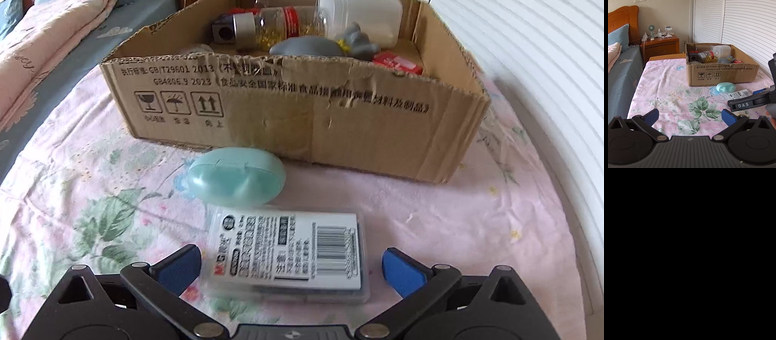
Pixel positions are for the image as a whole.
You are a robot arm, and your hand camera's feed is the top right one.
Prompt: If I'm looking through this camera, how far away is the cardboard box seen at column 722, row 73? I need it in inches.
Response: The camera is 10.9 inches from the cardboard box seen at column 722, row 73.

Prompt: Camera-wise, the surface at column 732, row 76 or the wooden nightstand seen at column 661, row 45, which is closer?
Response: The closer one is the surface at column 732, row 76.

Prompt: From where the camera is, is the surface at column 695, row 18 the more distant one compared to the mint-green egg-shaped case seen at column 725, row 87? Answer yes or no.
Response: Yes.

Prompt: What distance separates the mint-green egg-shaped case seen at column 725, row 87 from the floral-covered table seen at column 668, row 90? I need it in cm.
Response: They're about 16.9 centimetres apart.

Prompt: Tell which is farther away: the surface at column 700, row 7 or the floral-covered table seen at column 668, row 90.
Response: The farther one is the surface at column 700, row 7.

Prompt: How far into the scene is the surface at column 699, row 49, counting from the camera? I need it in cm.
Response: The camera is 43.3 centimetres from the surface at column 699, row 49.

